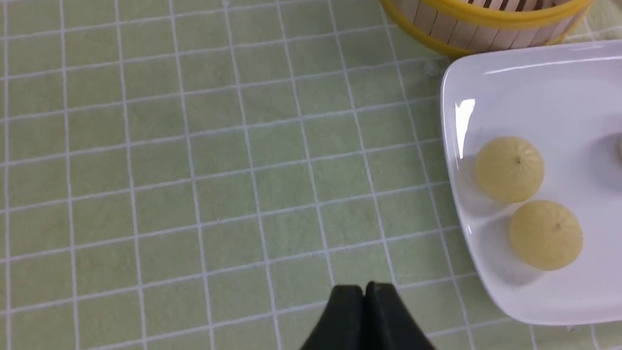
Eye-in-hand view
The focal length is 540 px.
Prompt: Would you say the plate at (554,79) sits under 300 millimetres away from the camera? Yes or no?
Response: No

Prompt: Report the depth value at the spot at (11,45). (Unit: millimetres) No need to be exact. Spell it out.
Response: Five hundred three millimetres

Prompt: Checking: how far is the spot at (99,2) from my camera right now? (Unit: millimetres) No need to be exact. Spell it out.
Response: Five hundred twenty-one millimetres

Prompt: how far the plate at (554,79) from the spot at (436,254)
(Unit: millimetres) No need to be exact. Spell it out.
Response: Two hundred one millimetres

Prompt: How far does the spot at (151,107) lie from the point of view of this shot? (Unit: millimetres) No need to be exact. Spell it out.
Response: Four hundred eighty-five millimetres

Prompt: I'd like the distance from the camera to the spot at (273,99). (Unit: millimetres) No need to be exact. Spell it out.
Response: Four hundred eighty-nine millimetres

